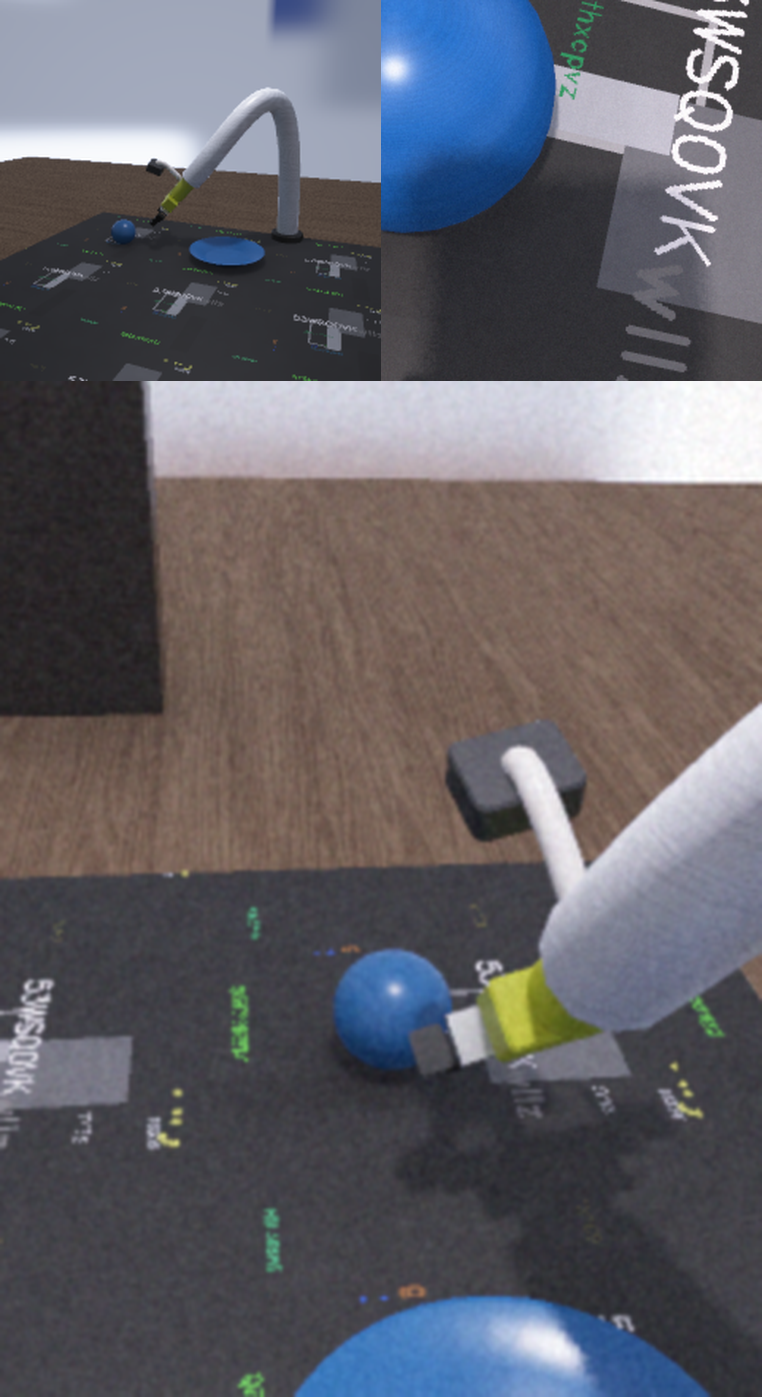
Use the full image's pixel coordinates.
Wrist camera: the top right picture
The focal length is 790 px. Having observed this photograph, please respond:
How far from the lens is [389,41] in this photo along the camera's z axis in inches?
5.88

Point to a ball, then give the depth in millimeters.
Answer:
[399, 81], 150 millimeters

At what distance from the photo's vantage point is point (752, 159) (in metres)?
0.222

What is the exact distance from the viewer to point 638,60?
0.751ft

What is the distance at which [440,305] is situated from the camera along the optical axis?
200mm

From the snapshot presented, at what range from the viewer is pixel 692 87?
228mm

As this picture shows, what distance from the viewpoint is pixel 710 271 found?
21.0 cm

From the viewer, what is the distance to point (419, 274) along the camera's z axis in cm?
20.2
